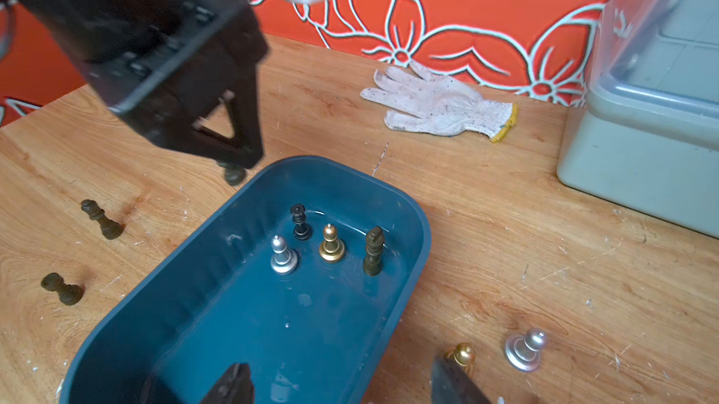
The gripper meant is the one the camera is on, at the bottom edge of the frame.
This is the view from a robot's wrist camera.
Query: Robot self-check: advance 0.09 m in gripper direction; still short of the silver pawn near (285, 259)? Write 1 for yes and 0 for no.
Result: 1
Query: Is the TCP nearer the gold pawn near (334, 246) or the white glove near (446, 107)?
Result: gold pawn
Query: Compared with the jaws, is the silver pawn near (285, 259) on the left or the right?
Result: left
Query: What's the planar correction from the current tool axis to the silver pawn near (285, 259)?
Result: left by 0.055 m and down by 0.085 m
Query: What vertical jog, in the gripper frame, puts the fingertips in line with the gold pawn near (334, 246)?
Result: down by 0.078 m
